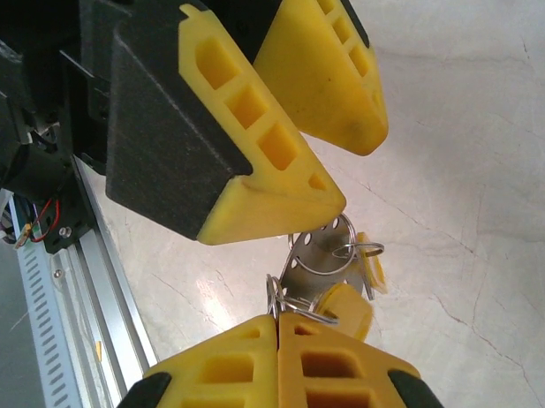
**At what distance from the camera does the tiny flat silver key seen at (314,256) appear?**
roughly 117 millimetres

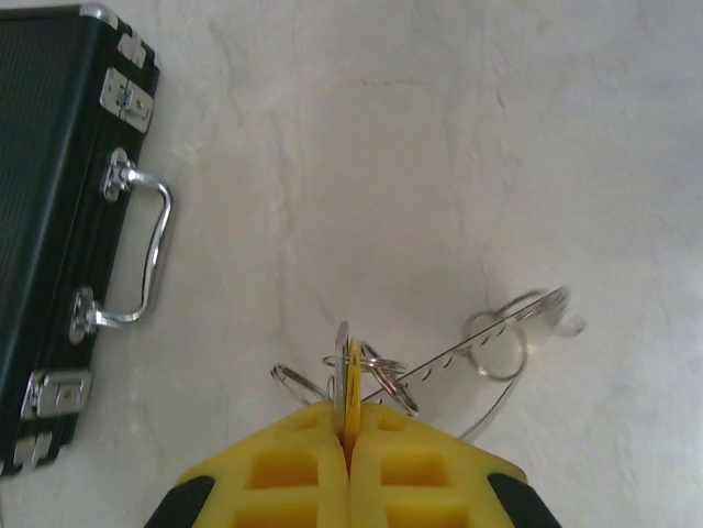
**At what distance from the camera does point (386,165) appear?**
roughly 265 millimetres

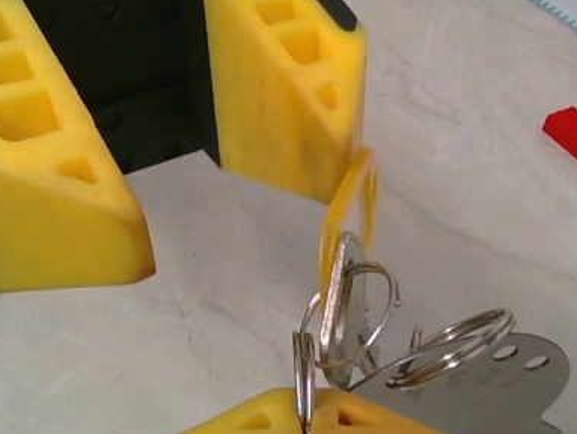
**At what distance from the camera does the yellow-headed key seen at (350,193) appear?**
roughly 109 millimetres

